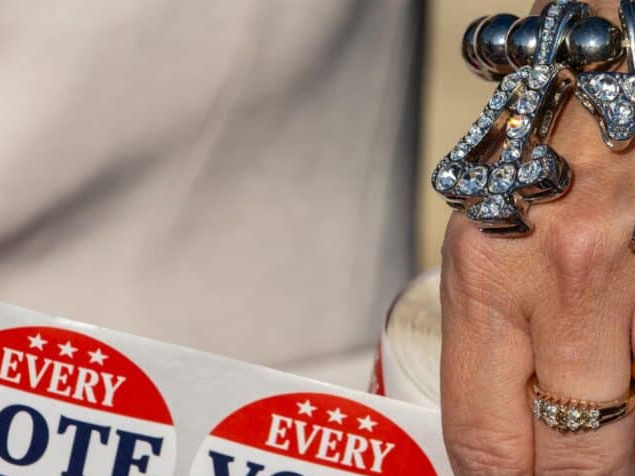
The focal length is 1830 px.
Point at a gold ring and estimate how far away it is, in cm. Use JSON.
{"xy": [578, 409], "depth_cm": 32.8}
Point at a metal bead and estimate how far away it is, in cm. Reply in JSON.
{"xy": [471, 50], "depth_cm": 35.3}
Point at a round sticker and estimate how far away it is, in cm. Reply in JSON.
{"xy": [49, 439], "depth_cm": 38.1}
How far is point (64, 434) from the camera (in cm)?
38.1
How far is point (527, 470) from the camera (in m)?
0.342
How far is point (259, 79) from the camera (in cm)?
41.3
